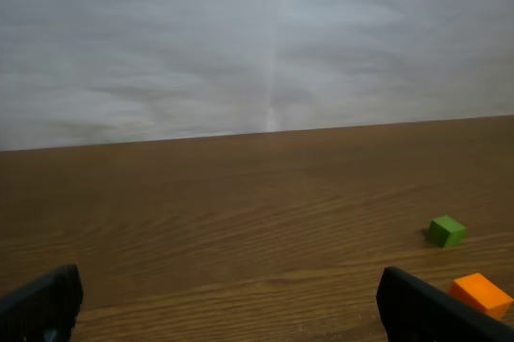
1. Along the viewing direction, how far away is the orange cube at (474, 290)?
225 mm
2. Which way in the onboard image, up or down, gets the tool pointing at the orange cube at (474, 290)?
down
3. What distance lies between the green cube at (446, 232) and the tips of the gripper?
376 mm
